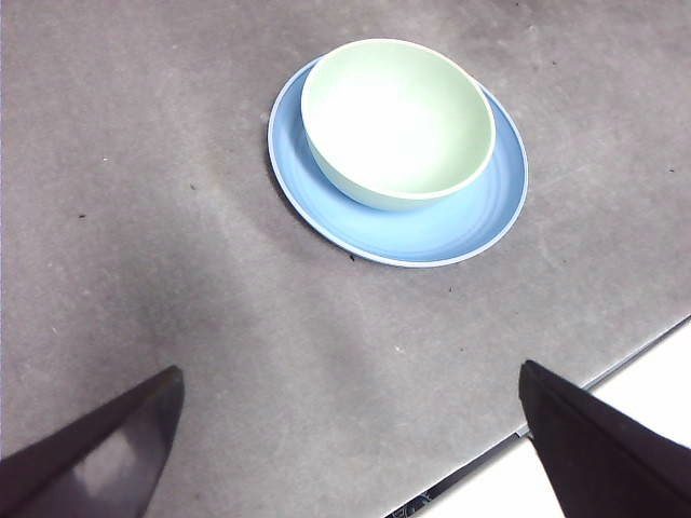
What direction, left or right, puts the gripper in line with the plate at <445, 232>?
right
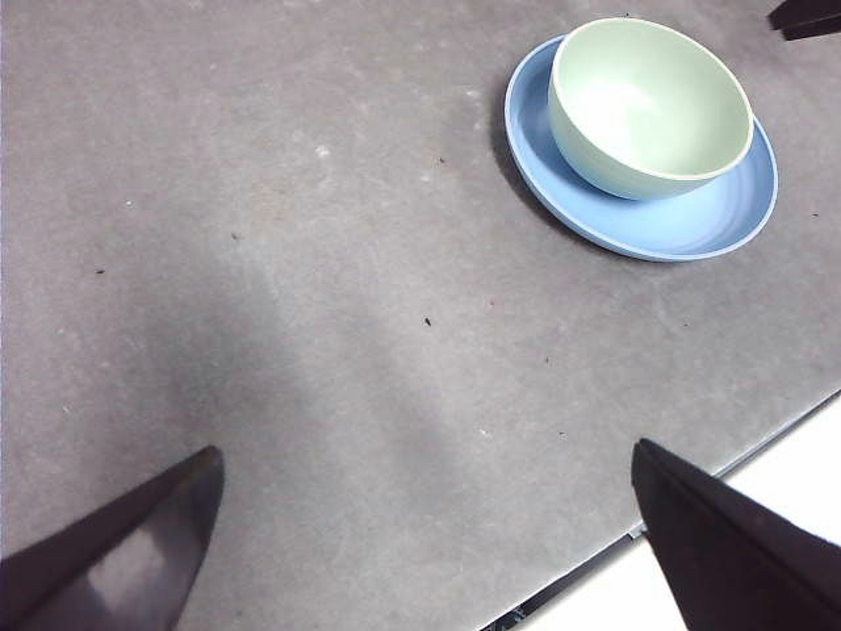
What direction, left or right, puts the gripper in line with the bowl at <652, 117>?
right
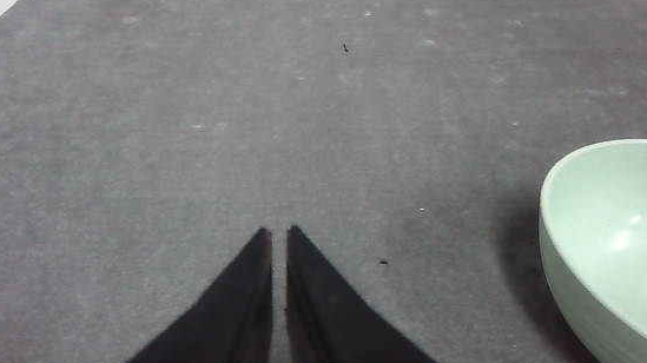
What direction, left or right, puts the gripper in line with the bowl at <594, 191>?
right
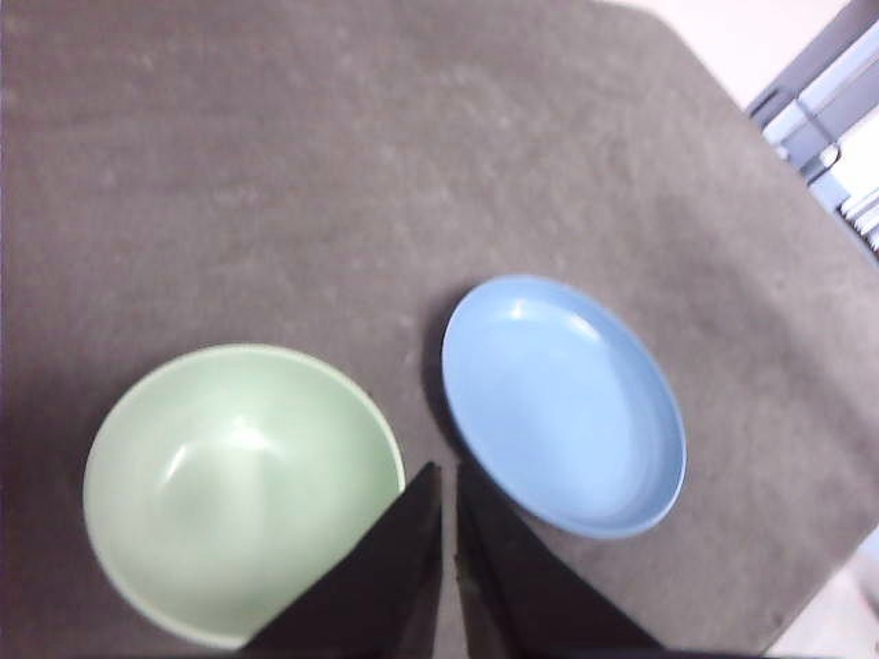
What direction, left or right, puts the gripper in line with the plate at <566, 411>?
right
